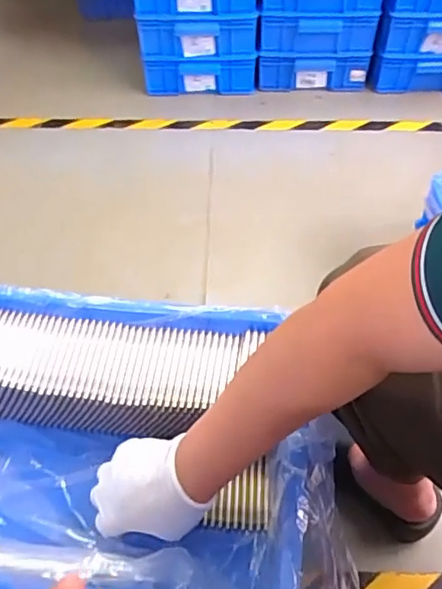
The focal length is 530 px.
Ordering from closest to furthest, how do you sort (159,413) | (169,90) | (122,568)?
(122,568), (159,413), (169,90)

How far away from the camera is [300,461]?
0.487 meters

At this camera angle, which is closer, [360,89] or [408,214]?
[408,214]

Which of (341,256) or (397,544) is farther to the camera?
(341,256)

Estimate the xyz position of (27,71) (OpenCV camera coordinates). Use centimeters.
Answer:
(-53.6, -62.1, 148.7)

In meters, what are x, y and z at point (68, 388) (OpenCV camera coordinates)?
(-0.162, 0.100, 0.575)

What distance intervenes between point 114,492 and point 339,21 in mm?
1202

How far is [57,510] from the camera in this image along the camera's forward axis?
55.8cm

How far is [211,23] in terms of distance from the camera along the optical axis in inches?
49.41

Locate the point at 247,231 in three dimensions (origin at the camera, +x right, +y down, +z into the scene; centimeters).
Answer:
(5.7, -13.2, 110.3)

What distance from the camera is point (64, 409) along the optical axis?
1.917ft

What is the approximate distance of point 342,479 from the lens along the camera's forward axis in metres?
0.744

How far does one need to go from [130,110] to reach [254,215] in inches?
22.01

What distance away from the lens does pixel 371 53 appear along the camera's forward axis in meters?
1.321

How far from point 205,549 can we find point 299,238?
0.711 metres

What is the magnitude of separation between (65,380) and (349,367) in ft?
1.102

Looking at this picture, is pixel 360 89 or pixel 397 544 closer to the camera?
pixel 397 544

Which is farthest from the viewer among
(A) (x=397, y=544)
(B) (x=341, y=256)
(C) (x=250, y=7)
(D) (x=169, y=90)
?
(D) (x=169, y=90)

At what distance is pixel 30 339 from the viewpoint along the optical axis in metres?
0.608

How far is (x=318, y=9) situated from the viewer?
1241 mm

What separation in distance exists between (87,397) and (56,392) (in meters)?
0.033

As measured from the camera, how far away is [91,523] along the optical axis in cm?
55.2

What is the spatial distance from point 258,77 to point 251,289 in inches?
25.28
